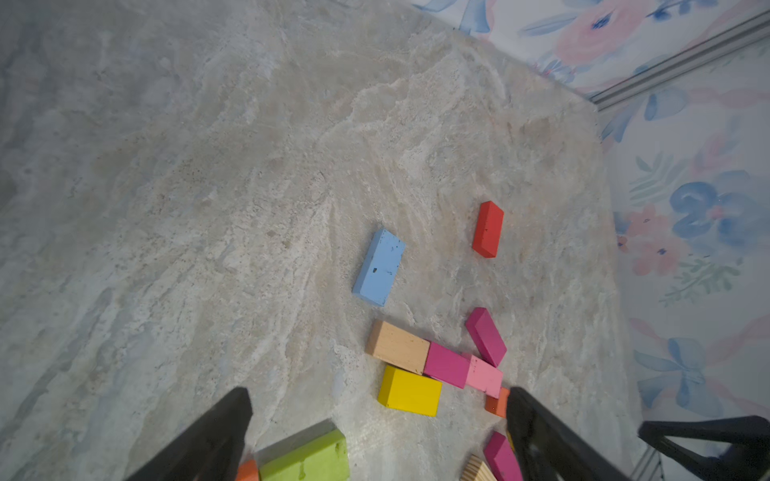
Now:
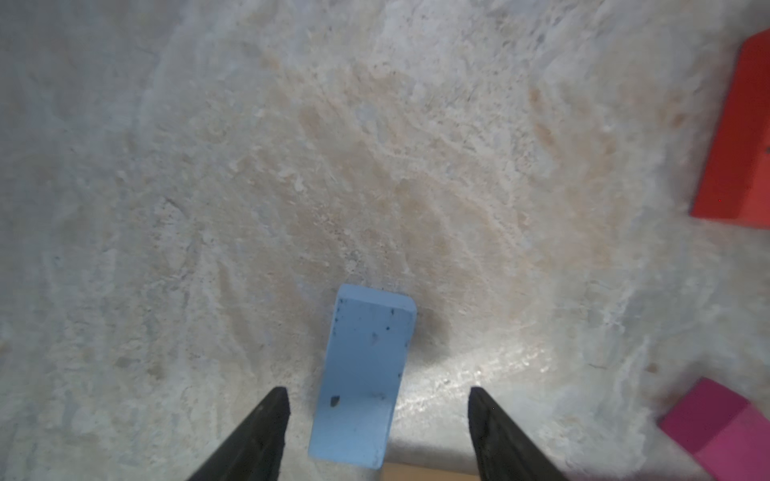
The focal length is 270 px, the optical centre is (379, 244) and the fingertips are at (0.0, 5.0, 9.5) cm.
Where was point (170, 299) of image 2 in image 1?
[306, 211]
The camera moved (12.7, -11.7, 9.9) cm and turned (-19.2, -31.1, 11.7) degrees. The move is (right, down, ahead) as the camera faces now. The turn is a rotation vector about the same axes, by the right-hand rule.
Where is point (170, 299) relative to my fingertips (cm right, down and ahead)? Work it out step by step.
Same point in image 1: (306, 211)
Lens distortion: small
Corrected for the turn = (306, 211) rotated by (19.2, 31.1, -11.7) degrees = (441, 112)
Parallax in x = 441 - 170 = 271 px
Pixels from centre = 441 - 379 = 62 px
Depth = (focal length * move right - pixels from centre * move ahead) / parallax = (270 * 12.7 - 62 * 9.9) / 271 = (3429 - 613.8) / 271 = 2815.2 / 271 = 10.4 cm
Right of the camera = (x - centre x) * depth / focal length = (170 - 379) * 10.4 / 270 = -8.1 cm
Down from the camera = (y - centre y) * depth / focal length = (299 - 244) * 10.4 / 270 = 2.1 cm
Offset = (right, down, depth) - fingertips = (-8.1, 2.1, 10.4) - (0.0, 5.0, 9.5) = (-8.1, -2.9, 0.9) cm
Between the fingers? no
